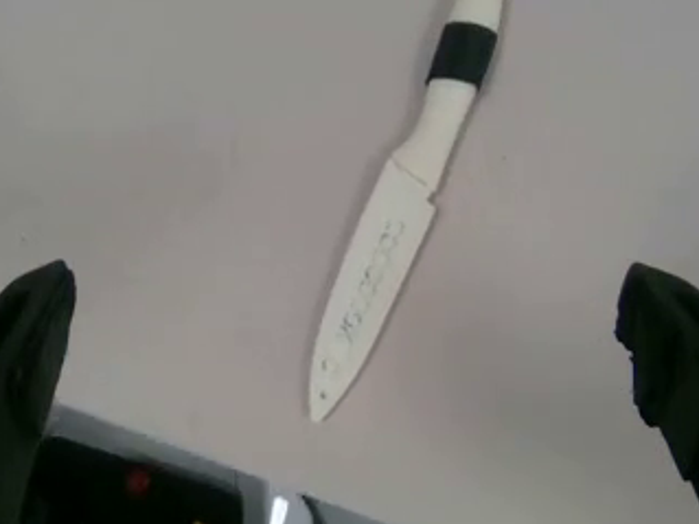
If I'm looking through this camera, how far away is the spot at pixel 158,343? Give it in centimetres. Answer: about 30.8 centimetres
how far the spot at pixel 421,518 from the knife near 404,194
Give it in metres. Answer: about 0.136 metres
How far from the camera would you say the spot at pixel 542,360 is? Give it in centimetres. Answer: about 30.3 centimetres
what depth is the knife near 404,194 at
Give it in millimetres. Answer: about 300 millimetres
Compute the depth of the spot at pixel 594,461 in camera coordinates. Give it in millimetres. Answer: about 299 millimetres
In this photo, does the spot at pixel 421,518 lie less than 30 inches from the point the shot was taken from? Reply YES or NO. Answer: YES
